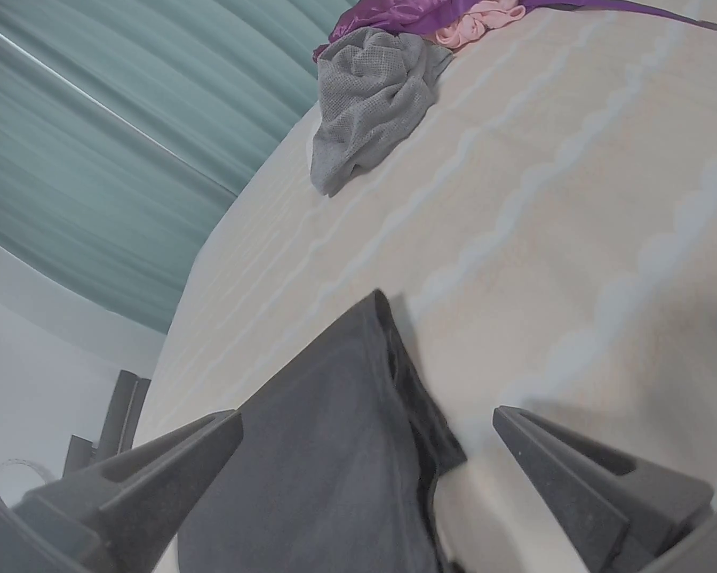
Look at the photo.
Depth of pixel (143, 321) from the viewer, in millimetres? 2095 millimetres
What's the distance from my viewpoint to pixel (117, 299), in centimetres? 187.0 centimetres
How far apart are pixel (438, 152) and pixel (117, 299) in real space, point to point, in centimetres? 267.8 centimetres
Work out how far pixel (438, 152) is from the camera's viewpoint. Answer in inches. 8.3 inches
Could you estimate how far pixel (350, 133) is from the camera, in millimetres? 265 millimetres
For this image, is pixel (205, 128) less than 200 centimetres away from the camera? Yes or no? yes
